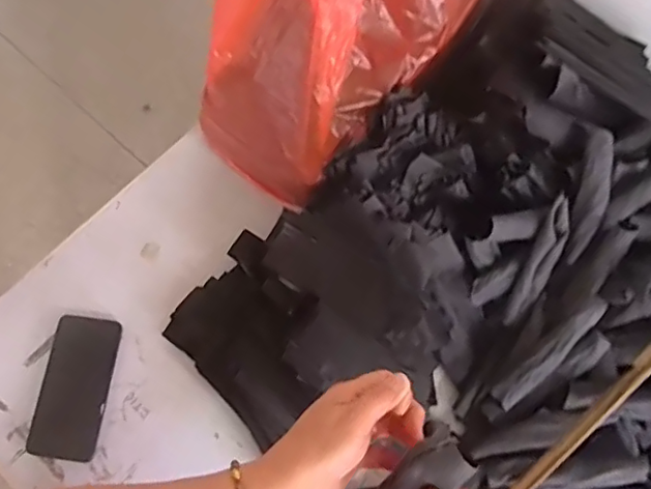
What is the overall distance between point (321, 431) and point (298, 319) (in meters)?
0.248

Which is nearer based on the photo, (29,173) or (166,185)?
(166,185)

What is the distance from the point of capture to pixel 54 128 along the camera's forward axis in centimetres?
175.9

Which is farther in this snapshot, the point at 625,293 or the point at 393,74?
the point at 393,74

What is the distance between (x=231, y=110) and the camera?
0.733 meters

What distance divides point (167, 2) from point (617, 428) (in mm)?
2208

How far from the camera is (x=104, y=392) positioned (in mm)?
702

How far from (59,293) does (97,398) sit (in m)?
0.143

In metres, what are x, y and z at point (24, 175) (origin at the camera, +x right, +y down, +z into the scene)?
(-0.905, -0.207, 1.767)

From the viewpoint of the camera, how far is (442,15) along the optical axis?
29.01 inches

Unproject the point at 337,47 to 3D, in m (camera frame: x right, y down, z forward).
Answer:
(0.010, -0.191, 0.606)

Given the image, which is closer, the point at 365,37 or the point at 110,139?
the point at 365,37

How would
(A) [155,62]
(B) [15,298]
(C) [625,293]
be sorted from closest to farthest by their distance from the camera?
(C) [625,293]
(B) [15,298]
(A) [155,62]

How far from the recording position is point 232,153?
0.783 metres

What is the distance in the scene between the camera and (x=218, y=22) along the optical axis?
659 mm

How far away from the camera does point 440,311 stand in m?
0.703

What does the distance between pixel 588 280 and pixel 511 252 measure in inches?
3.26

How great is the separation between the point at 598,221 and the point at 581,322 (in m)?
0.113

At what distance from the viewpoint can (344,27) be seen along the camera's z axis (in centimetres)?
59.5

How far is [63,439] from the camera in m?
0.679

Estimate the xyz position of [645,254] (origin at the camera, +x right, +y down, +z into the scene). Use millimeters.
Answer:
(362, 12, 742)

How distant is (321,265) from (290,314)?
0.211 ft

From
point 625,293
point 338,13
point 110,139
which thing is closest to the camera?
point 338,13
